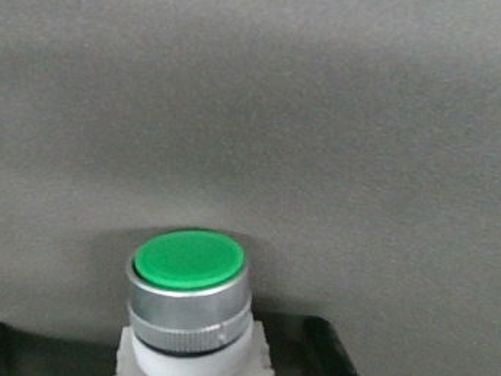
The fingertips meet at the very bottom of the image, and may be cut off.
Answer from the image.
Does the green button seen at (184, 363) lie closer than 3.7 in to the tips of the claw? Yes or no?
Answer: Yes.
